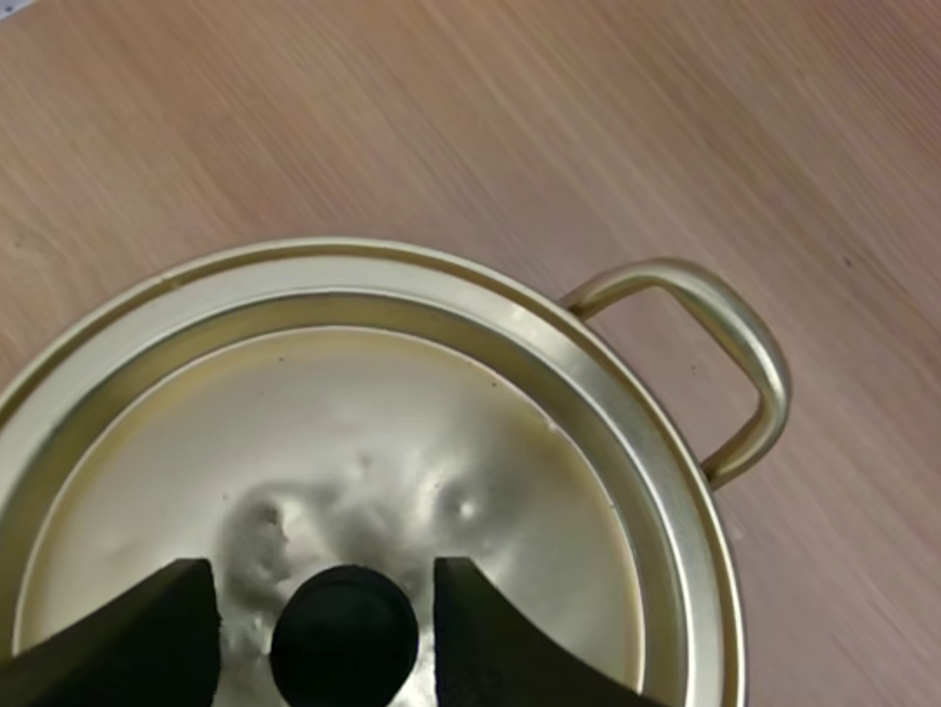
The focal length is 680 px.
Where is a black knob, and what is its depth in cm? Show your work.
Position in the image: (345, 645)
Edges: (286, 608), (402, 685)
Span in pixels = sqrt((402 - 286)^2 + (685 - 608)^2) = 139 px
Actual span ≈ 2.5 cm
Depth = focal length * actual span / span in pixels = 680 * 2.5 / 139 = 12.2 cm
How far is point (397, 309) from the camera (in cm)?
15.6
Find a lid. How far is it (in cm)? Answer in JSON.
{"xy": [352, 418], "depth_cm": 15.3}
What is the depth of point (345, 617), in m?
0.120
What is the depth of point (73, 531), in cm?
14.7
